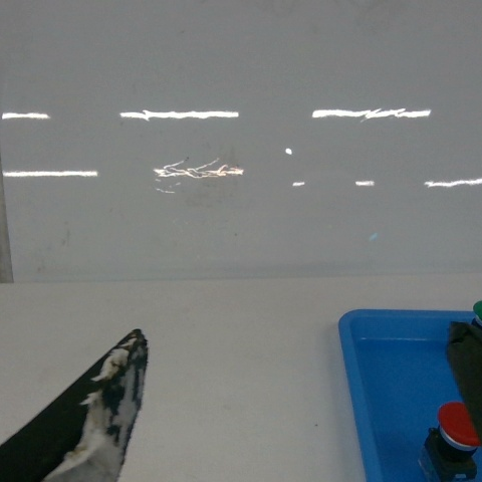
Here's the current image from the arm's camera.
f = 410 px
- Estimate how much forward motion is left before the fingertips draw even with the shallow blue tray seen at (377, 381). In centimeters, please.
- 23.3 centimetres
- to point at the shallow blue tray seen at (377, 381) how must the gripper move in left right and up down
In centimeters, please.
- 11.3 centimetres to the right / 27.5 centimetres down
